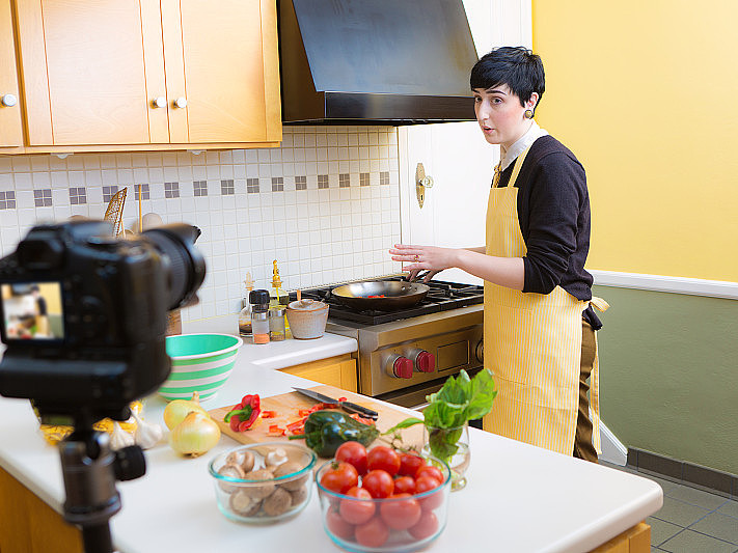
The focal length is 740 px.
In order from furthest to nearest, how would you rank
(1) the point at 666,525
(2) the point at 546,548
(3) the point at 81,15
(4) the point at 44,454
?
(1) the point at 666,525 → (3) the point at 81,15 → (4) the point at 44,454 → (2) the point at 546,548

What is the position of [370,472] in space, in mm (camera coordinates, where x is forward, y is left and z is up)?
(1135, -2, -299)

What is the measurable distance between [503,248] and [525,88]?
48cm

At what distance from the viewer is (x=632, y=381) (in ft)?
11.6

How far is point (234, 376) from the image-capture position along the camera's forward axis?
6.88 feet

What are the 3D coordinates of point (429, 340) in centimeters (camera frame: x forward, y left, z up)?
(262, -21, -23)

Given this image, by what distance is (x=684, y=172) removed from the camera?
3235 millimetres

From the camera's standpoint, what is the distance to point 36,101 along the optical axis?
2021 mm

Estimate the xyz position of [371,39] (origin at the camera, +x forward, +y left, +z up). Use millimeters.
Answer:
(2666, -7, 847)

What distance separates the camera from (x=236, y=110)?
243 cm

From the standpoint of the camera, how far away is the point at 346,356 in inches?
99.8

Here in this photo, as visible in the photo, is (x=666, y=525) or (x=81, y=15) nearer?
(x=81, y=15)

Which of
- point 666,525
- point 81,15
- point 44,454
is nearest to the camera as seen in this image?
point 44,454

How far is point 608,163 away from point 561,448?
1.76 metres

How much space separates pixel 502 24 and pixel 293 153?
4.55 feet

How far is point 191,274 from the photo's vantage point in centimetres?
87

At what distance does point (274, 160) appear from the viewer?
116 inches

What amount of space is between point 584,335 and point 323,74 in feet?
3.93

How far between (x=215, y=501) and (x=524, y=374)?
1221mm

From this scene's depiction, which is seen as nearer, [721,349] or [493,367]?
[493,367]

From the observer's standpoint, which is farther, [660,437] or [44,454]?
[660,437]

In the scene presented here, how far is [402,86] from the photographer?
8.82ft

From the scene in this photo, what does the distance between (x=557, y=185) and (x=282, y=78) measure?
1.05 metres
